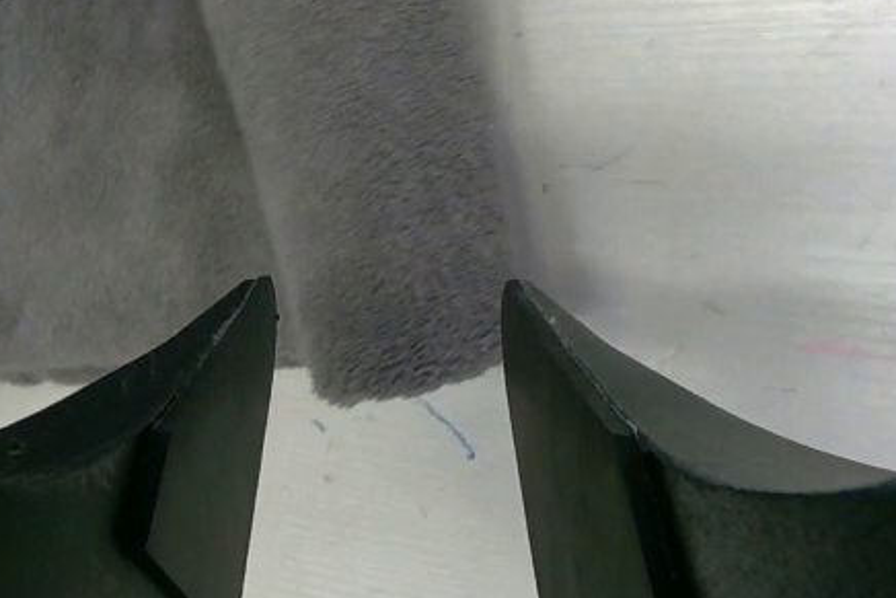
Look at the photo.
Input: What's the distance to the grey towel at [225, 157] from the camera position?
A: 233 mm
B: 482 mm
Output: A: 233 mm
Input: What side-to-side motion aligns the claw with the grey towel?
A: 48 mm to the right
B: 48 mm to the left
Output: B: 48 mm to the left
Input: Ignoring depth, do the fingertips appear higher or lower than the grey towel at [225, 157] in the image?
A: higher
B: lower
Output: B: lower
